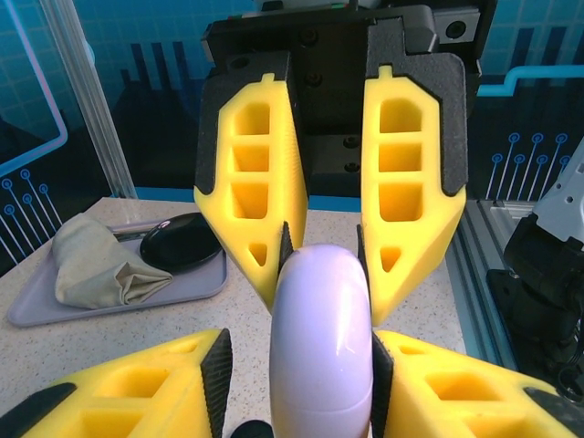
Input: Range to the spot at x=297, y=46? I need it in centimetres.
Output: I'd estimate 11.4cm.
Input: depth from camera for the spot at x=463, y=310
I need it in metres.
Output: 0.469m.
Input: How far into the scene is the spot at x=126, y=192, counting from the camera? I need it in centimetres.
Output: It's roughly 82.3cm from the lens.
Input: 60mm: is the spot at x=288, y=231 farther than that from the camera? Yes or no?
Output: yes
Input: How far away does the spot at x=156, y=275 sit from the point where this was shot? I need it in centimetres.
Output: That's 51.8cm.
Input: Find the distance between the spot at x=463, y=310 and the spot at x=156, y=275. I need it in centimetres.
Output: Around 43.0cm, point to point.
